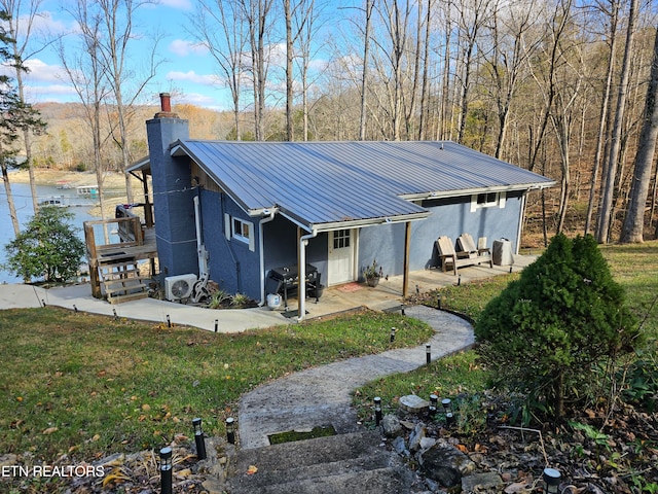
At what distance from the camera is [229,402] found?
523cm

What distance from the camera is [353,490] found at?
3.05 metres

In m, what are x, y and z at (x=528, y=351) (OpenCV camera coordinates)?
(1.53, 0.80, 3.14)

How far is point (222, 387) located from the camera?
18.3 feet

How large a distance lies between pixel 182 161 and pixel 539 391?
11.0 metres

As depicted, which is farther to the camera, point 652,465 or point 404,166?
point 404,166

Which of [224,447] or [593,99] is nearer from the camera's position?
[224,447]

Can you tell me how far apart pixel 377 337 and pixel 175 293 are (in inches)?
258

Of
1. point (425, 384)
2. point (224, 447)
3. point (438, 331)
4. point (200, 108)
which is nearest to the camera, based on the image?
point (224, 447)

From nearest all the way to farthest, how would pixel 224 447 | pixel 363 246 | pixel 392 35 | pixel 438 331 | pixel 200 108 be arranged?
pixel 224 447 < pixel 438 331 < pixel 363 246 < pixel 392 35 < pixel 200 108

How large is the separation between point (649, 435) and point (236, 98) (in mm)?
28622

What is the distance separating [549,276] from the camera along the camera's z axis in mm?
3217

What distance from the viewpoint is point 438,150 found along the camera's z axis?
50.0ft

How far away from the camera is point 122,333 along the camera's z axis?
8.24 meters

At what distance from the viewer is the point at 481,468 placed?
3041 millimetres

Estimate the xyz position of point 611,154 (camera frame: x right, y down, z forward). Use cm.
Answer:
(955, -311, 1392)

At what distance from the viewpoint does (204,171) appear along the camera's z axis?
10.6m

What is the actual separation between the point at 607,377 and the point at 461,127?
18847 mm

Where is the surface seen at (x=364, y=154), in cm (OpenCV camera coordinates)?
(113, -294, 1315)

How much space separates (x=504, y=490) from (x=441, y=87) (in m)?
30.9

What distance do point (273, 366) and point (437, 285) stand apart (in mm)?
5923

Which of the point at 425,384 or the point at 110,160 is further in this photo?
the point at 110,160

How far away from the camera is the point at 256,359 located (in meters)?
6.60
